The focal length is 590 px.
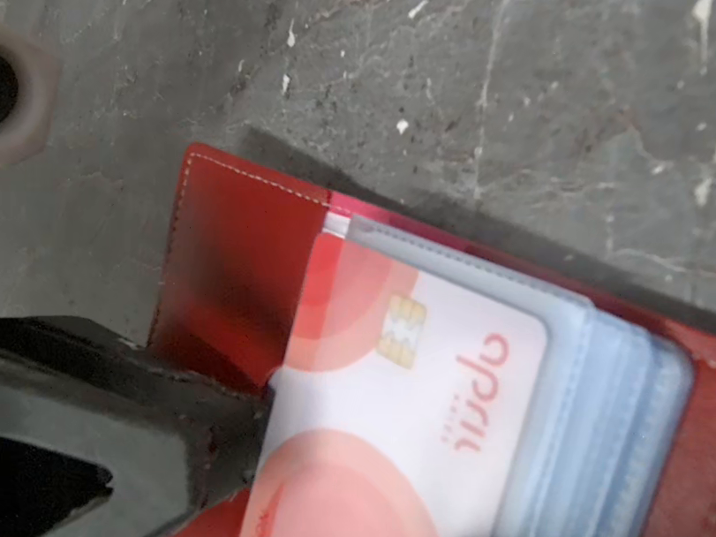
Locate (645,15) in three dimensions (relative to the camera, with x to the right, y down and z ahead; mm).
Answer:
(48, -39, 92)

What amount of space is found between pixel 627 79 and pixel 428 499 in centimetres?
7.4

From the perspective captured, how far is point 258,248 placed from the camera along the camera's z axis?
159 mm

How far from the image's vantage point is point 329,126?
0.514ft

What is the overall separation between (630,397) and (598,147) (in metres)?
0.041

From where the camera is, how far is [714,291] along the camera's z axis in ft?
0.258

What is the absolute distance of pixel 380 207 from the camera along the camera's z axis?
13.7 centimetres

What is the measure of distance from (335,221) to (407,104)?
3.0 centimetres

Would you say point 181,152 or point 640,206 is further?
point 181,152

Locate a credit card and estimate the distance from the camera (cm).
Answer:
(409, 438), 10.4 cm

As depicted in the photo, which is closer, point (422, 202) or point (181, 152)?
point (422, 202)

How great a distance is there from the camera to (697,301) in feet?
0.264

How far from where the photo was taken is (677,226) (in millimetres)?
84

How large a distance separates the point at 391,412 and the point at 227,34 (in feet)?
0.495

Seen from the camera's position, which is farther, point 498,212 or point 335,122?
point 335,122

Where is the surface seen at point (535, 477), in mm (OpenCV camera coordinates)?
(27, 29, 85)

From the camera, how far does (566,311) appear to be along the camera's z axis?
0.085m

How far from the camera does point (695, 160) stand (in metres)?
0.083
